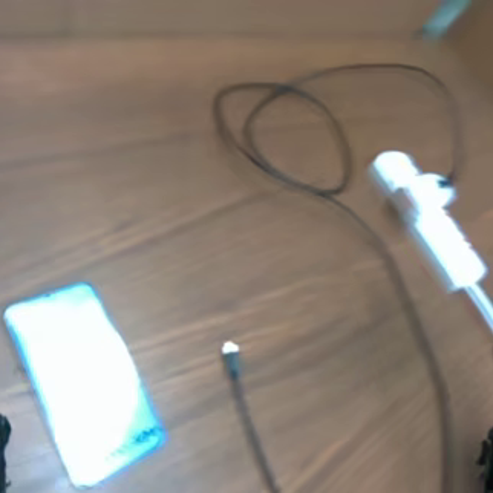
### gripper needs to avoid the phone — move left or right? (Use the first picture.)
right

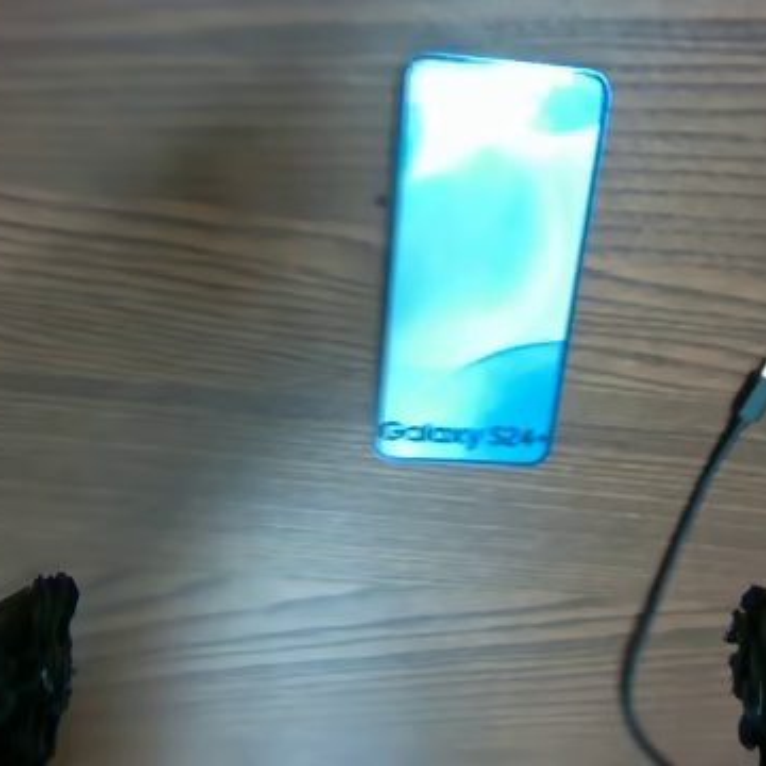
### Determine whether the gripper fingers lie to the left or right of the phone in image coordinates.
left

